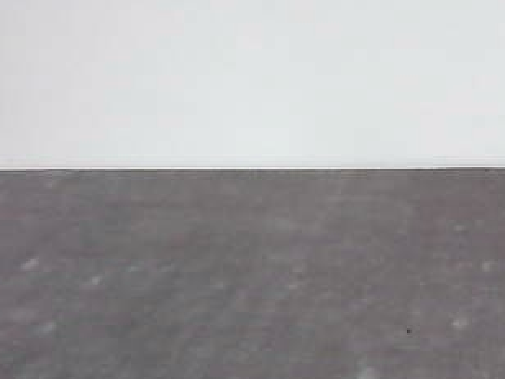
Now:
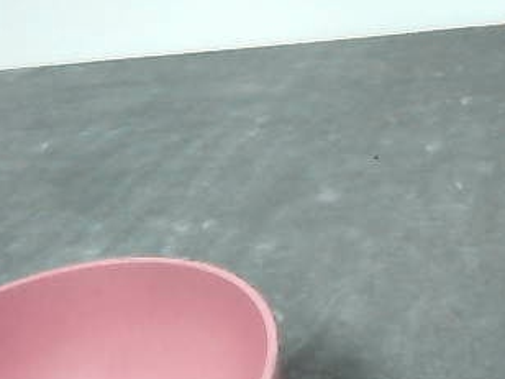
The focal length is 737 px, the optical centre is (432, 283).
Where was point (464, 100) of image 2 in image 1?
[485, 266]
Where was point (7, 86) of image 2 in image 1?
[48, 193]
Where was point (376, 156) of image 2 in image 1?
[408, 329]
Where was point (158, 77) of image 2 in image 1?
[196, 201]
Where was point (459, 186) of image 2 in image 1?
[486, 377]
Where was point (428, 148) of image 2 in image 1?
[456, 325]
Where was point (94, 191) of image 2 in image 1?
[150, 347]
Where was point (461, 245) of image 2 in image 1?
out of view
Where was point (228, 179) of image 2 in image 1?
[274, 345]
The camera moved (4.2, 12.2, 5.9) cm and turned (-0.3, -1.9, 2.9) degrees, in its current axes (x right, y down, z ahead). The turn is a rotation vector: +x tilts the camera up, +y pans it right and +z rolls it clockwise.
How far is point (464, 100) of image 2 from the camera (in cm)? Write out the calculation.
Same point in image 1: (485, 266)
Lens distortion: small
With the camera's turn undone = (485, 266) rotated by (0.3, 1.9, -2.9) degrees = (509, 259)
Shift in y = 259 - 100 = 159 px
Pixels from centre = 259 - 283 = -24 px
Depth = (focal length * move down - pixels from centre * move ahead) / shift = (737 * 12.2 - (-24) * 5.9) / 159 = (8991.4 - (-141.6)) / 159 = 9133 / 159 = 57.4 cm
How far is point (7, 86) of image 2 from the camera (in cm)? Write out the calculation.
Same point in image 1: (48, 193)
Lens distortion: small
With the camera's turn undone = (48, 193) rotated by (0.3, 1.9, -2.9) degrees = (74, 209)
Shift in y = 209 - 86 = 123 px
Pixels from centre = 209 - 283 = -74 px
Depth = (focal length * move down - pixels from centre * move ahead) / shift = (737 * 12.2 - (-74) * 5.9) / 123 = (8991.4 - (-436.6)) / 123 = 9428 / 123 = 76.7 cm
